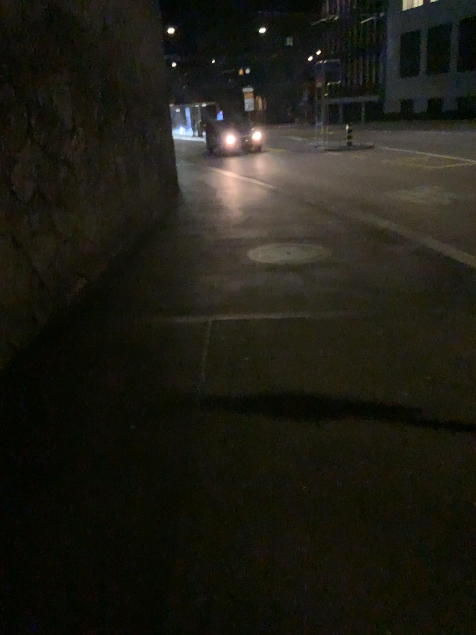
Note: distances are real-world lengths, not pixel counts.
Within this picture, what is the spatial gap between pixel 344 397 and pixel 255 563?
1.30m

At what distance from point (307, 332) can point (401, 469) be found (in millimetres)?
1629

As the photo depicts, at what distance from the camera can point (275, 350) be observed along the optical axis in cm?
362

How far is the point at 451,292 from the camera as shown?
15.1ft

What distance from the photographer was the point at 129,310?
4488 millimetres

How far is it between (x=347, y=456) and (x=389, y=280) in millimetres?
2846

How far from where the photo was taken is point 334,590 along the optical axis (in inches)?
69.0

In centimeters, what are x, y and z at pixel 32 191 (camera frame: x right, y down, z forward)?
(-158, -92, 410)

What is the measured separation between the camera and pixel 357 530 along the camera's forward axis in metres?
2.01

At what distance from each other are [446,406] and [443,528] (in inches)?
37.2

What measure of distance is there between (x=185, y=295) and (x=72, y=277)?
103 centimetres

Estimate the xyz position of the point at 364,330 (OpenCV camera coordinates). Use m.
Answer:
(0.93, 0.14, 3.89)

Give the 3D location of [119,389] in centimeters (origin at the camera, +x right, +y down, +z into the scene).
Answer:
(-70, 47, 315)

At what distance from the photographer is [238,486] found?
2277 millimetres

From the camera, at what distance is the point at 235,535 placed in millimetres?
2000

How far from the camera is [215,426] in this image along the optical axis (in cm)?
274

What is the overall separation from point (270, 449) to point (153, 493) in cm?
60

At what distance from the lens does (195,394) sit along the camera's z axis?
3.08 meters
